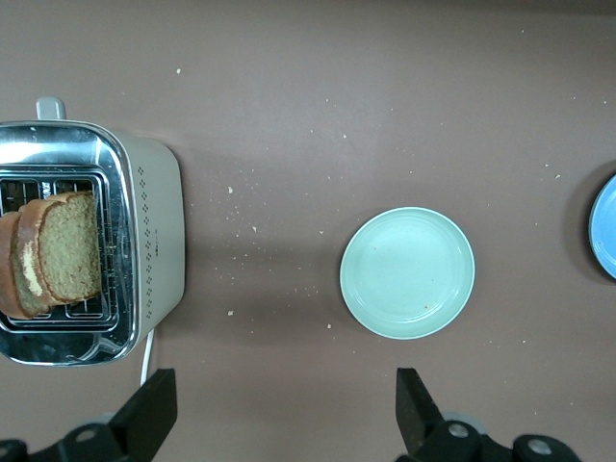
The toaster, when compared with the blue plate seen at (407, 269) in the photo, sits on the left.
For the bread slice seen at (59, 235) to get to the blue plate seen at (407, 269), it must be dragged across the image to the right.
the on-screen vertical direction for getting the toaster to the bread slice is down
The depth of the toaster relative to the blue plate seen at (407, 269), from the camera's perspective: closer.
toward the blue plate seen at (407, 269), the camera-relative depth direction for the bread slice: farther
